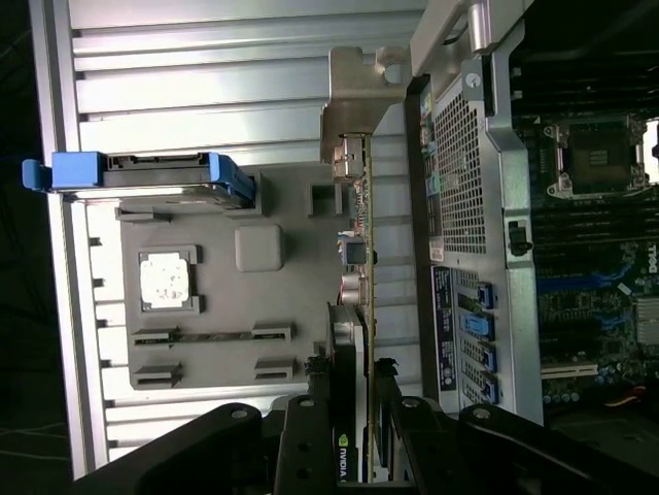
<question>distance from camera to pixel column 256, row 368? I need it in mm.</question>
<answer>Pixel column 256, row 368 sits about 373mm away.</answer>
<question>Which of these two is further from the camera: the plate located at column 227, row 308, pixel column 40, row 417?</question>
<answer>Pixel column 40, row 417 is farther.</answer>
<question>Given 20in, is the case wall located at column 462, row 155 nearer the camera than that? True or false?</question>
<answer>true</answer>
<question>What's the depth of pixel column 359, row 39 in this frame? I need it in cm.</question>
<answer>I'd say 38.9cm.</answer>
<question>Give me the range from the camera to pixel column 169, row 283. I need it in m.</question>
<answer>Depth: 0.371m.</answer>
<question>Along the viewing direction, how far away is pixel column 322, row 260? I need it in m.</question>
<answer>I'd estimate 0.391m.</answer>
